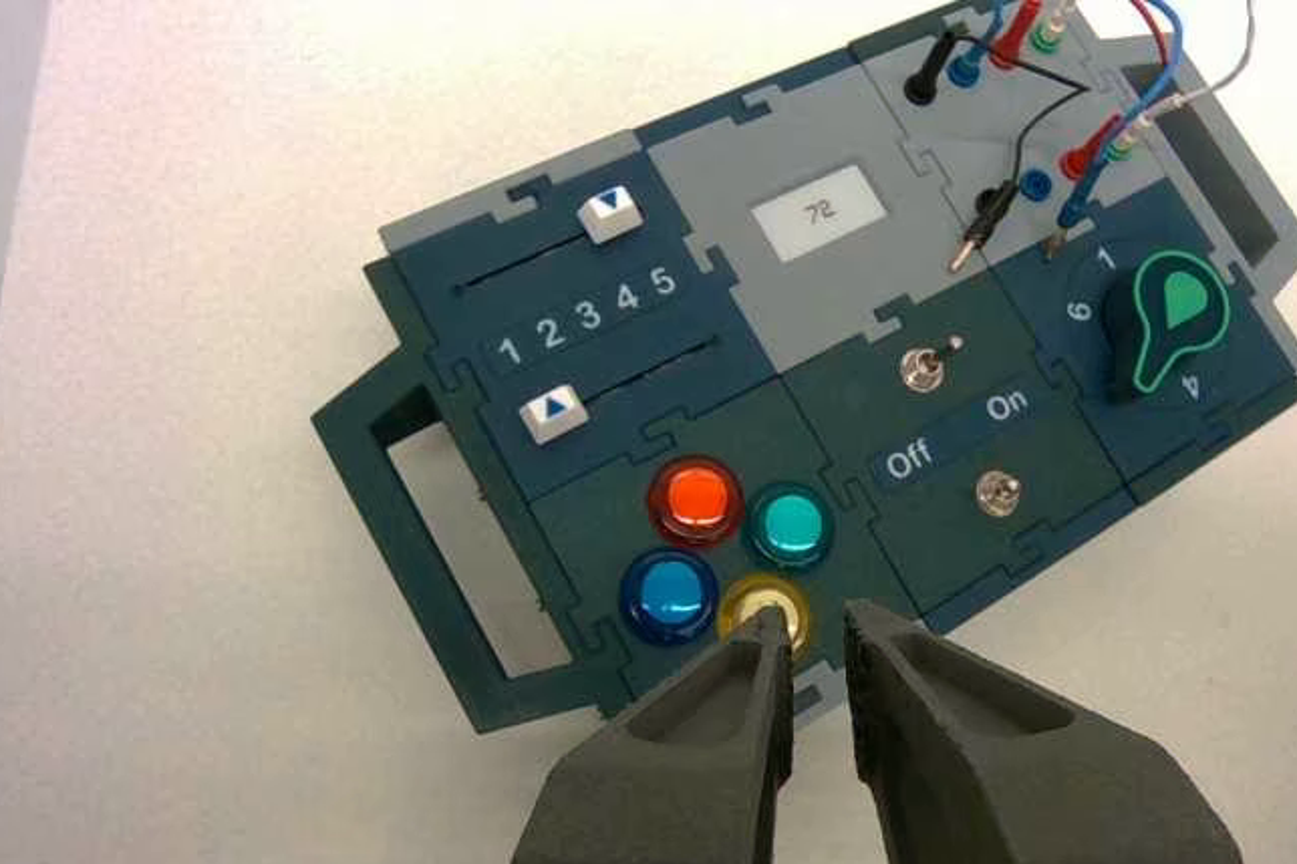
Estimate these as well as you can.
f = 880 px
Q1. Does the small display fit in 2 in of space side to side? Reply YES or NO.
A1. YES

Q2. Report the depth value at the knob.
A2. The camera depth at the knob is 12.9 in.

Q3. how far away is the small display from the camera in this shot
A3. The image puts the small display at a depth of 13.1 in.

